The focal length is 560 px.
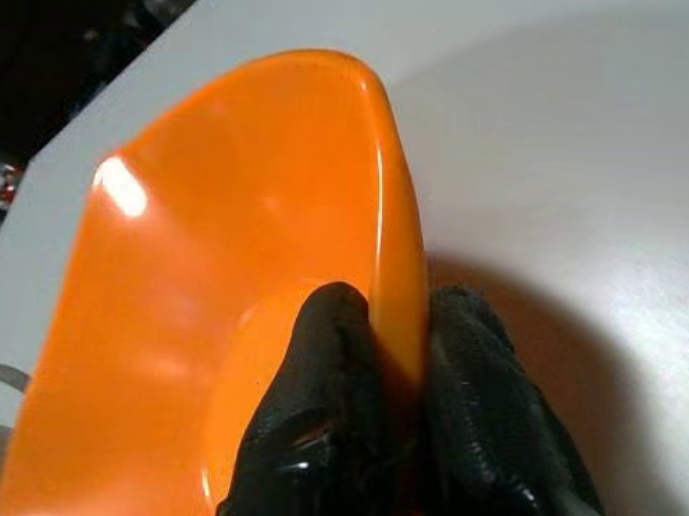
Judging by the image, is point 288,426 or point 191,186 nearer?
point 288,426

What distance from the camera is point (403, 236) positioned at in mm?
86

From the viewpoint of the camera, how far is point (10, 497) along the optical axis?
19.6 cm

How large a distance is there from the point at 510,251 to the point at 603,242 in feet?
0.08

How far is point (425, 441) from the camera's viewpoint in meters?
0.07

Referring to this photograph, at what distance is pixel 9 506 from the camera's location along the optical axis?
0.640 ft

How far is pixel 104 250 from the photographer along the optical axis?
0.22 m

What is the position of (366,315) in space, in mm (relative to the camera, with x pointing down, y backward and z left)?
(8, -81, -3)

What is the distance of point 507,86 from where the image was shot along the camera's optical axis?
0.593ft

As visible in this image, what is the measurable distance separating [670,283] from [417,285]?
2.87 inches

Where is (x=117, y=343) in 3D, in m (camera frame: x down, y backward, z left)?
(0.033, -0.216, 0.087)

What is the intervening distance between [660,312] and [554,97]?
74mm

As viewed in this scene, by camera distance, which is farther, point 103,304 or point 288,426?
point 103,304

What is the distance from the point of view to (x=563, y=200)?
149mm

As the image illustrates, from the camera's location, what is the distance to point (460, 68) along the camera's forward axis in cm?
20.1

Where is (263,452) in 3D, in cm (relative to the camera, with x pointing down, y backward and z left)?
(2.2, -6.2, 0.9)

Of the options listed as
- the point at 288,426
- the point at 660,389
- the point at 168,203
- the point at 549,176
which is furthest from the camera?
the point at 168,203

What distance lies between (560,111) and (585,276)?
0.05m

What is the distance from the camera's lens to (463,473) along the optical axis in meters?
0.06

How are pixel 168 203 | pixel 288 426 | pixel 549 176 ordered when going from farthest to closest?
pixel 168 203, pixel 549 176, pixel 288 426

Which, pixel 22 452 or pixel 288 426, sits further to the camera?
pixel 22 452

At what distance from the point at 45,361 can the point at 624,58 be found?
219mm

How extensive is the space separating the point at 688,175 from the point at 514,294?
4.9 centimetres
